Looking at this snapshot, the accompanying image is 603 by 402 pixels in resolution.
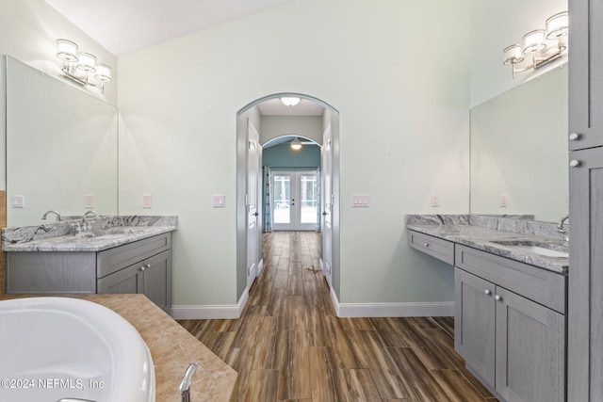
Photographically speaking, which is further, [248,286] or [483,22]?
[248,286]

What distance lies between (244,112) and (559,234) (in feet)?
8.86

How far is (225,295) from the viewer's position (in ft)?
8.73

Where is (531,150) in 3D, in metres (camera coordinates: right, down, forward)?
(1.69, -0.37, 2.10)

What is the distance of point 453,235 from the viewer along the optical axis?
197 centimetres

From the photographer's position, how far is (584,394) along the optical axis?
1.06 m

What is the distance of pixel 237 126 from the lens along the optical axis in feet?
8.86

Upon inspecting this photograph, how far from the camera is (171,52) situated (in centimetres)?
261

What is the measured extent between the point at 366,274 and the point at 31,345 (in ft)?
7.55

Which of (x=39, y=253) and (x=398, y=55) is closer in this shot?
(x=39, y=253)

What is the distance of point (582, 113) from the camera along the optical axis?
1.08m

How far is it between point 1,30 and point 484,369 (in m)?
3.39

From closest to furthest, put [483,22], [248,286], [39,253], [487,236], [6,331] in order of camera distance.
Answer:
1. [6,331]
2. [39,253]
3. [487,236]
4. [483,22]
5. [248,286]

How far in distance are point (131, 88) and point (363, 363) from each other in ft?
9.82

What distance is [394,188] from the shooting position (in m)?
2.69

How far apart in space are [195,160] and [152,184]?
0.46 meters

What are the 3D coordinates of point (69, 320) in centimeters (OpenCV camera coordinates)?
(-86, 44, 106)

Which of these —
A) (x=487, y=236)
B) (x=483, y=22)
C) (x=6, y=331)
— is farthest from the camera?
(x=483, y=22)

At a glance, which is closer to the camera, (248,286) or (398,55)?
(398,55)

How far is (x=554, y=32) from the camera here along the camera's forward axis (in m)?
1.90

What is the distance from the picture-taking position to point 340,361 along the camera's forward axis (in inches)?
77.4

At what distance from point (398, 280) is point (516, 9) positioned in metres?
2.42

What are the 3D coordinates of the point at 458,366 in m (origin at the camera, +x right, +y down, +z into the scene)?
(1.04, 1.10, 1.91)
